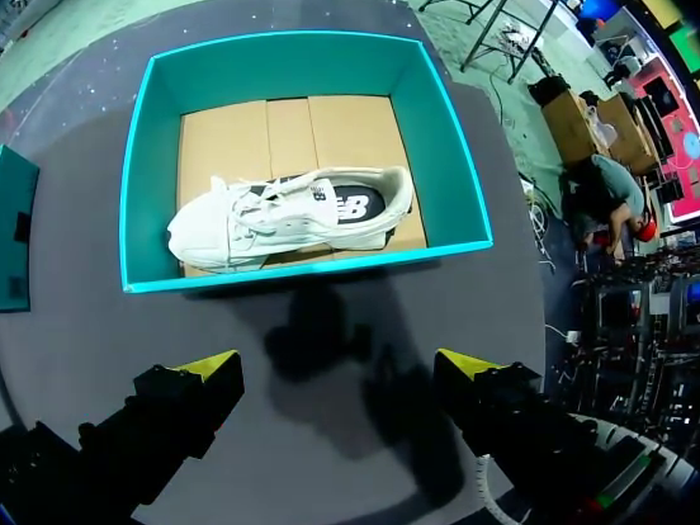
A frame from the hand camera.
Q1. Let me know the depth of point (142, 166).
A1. It's about 0.213 m away.

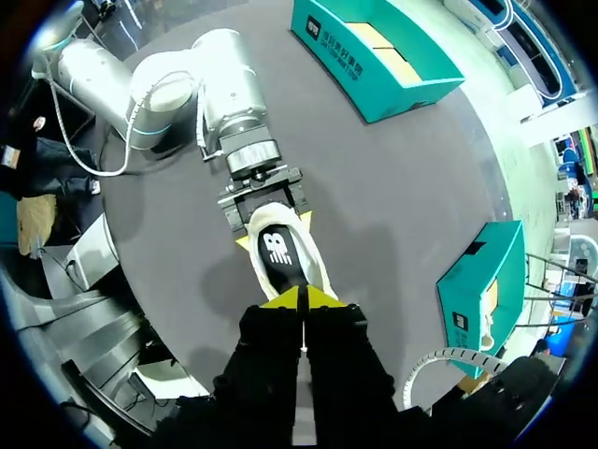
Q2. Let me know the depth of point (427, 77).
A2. It's about 0.376 m away.

